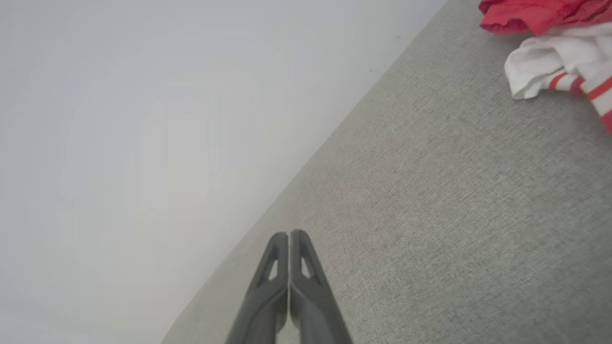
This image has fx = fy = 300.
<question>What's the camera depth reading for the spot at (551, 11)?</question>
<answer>About 0.169 m.</answer>
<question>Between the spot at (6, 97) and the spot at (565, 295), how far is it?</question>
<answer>About 0.631 m.</answer>
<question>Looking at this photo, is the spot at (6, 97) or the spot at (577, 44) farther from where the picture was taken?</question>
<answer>The spot at (6, 97).</answer>
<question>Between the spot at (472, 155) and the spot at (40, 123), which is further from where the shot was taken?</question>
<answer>The spot at (40, 123).</answer>
